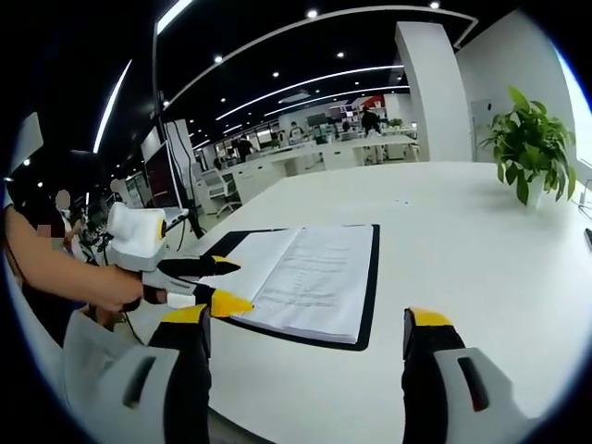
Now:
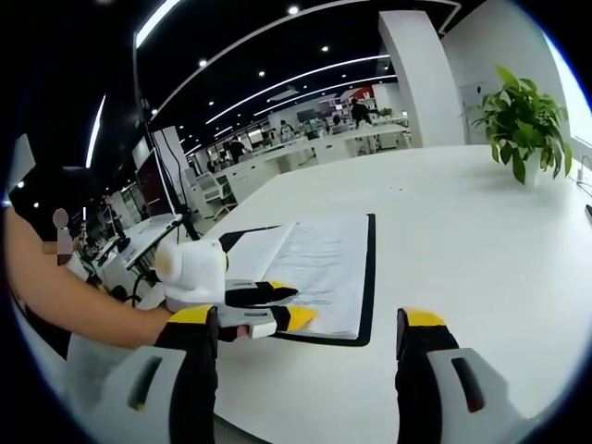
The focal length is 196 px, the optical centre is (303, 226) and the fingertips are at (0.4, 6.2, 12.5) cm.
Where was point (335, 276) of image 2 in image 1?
[338, 281]
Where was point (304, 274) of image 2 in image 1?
[308, 277]
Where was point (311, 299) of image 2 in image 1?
[313, 301]
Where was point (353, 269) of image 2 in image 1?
[356, 276]
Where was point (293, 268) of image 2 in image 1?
[298, 271]
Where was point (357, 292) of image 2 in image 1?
[358, 298]
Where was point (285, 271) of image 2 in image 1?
[289, 273]
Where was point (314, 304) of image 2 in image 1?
[316, 306]
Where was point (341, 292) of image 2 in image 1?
[343, 297]
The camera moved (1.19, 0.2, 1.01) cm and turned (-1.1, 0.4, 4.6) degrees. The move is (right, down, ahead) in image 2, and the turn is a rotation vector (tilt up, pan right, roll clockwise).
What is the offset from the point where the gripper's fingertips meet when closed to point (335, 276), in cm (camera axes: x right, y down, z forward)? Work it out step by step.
Match in image 1: (338, 281)
Lens distortion: small
Corrected for the turn = (338, 281) rotated by (1.1, -0.4, -4.6) degrees = (341, 274)
Disparity in x = 341 − 335 = 6 px, too small to triangulate
Estimated depth ≈ 30.0 cm
Right of the camera ≈ 5.0 cm
Down from the camera ≈ 7.9 cm
From the fingertips = (right, down, depth) − fingertips = (5.0, 7.9, 30.0) − (0.4, 6.2, 12.5) = (4.6, 1.7, 17.5) cm
Between the fingers? no
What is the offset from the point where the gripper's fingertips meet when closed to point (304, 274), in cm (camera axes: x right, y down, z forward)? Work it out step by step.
Match in image 1: (308, 277)
Lens distortion: small
Corrected for the turn = (308, 277) rotated by (1.1, -0.4, -4.6) degrees = (311, 272)
Disparity in x = 311 − 304 = 7 px, too small to triangulate
Estimated depth ≈ 32.9 cm
Right of the camera = (x − centre x) × depth ÷ focal length = (304 − 303) × 32.9 ÷ 196 = 0.2 cm
Down from the camera = (y − centre y) × depth ÷ focal length = (274 − 226) × 32.9 ÷ 196 = 8.1 cm
From the fingertips = (right, down, depth) − fingertips = (0.2, 8.1, 32.9) − (0.4, 6.2, 12.5) = (-0.2, 1.9, 20.4) cm
Between the fingers? no
